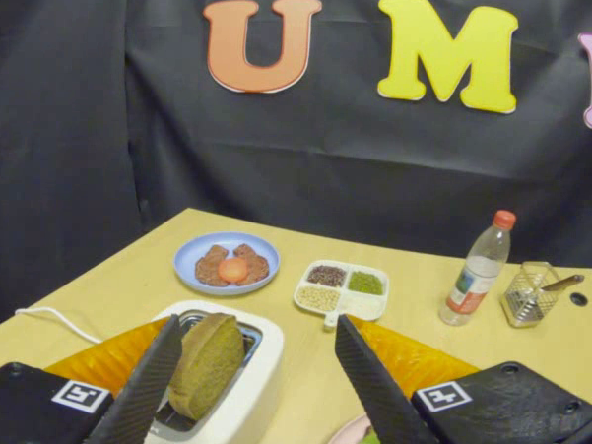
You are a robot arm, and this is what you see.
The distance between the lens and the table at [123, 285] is 497 millimetres.
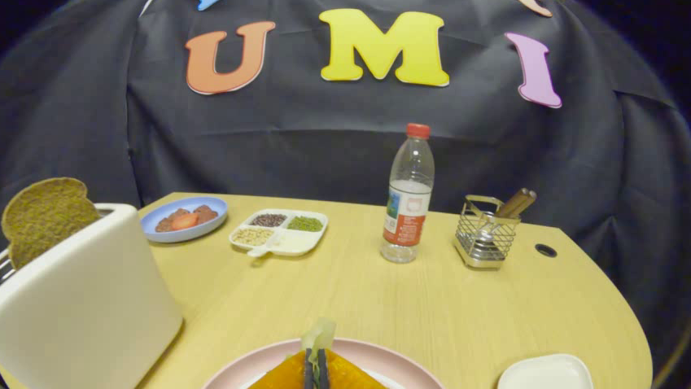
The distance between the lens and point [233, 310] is 255 millimetres.
